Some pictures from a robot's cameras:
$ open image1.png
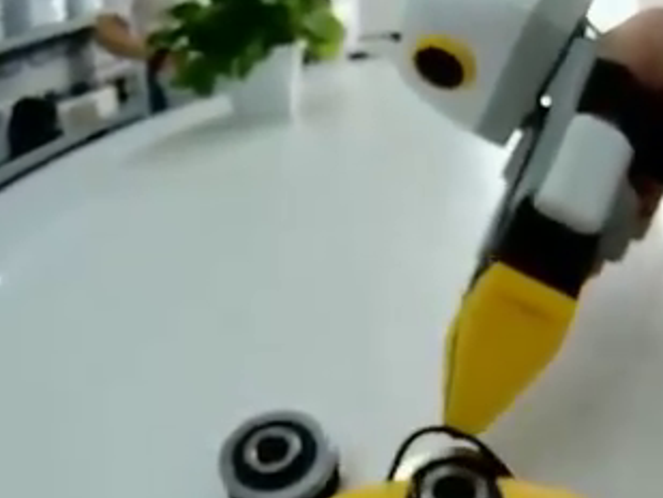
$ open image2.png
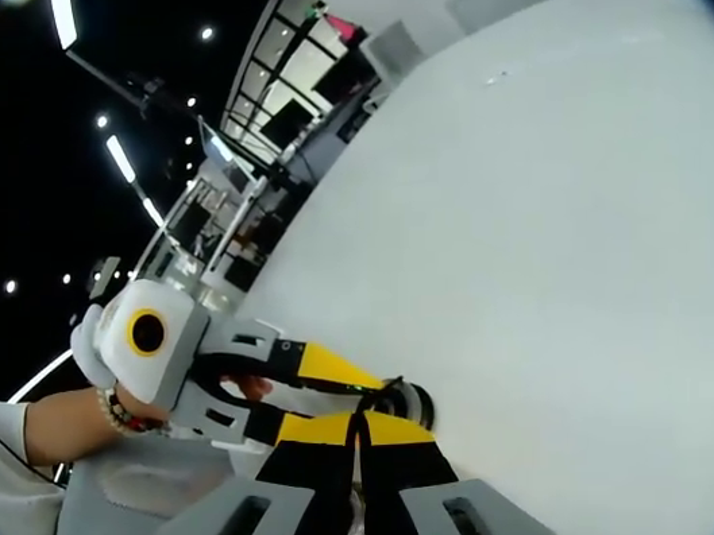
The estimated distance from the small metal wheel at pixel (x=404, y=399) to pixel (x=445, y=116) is 37.8 cm.
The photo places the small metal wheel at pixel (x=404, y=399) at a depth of 12.7 cm.
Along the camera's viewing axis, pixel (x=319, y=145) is 197.3 cm out.
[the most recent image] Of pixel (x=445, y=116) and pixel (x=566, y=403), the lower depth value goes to pixel (x=566, y=403).
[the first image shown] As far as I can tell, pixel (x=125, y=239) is 40.1 cm from the camera.
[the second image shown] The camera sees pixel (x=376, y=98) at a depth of 151.1 cm.
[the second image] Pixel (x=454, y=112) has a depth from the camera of 34.1 cm.
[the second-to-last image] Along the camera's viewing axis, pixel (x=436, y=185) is 38.6 cm out.
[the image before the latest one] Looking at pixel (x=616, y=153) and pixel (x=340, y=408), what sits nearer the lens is pixel (x=616, y=153).
